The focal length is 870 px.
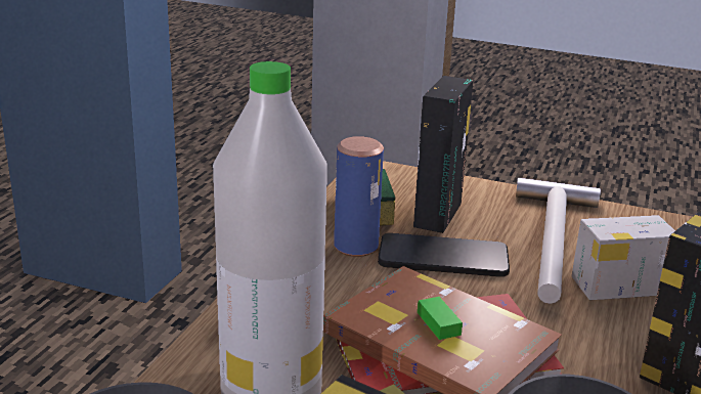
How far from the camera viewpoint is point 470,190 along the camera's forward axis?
120.5 centimetres

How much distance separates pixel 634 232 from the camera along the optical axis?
0.942m

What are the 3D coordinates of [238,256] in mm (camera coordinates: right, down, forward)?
(-85, 45, 672)

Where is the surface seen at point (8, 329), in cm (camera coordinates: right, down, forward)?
(-92.6, 35.8, 240.7)

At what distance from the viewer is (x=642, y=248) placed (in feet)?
3.073

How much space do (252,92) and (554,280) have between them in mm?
449

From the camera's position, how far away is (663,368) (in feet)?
2.658

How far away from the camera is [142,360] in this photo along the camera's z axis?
229.6 centimetres

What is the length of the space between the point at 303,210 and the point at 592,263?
0.418m

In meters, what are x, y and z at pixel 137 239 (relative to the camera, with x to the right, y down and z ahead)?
(-0.591, 0.119, 2.453)

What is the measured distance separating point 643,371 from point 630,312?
12.0cm

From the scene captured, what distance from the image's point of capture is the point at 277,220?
25.74 inches

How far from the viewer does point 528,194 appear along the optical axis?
1.175m

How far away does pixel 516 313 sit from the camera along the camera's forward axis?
0.910m

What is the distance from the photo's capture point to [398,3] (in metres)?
2.599

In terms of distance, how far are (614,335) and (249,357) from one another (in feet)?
1.317
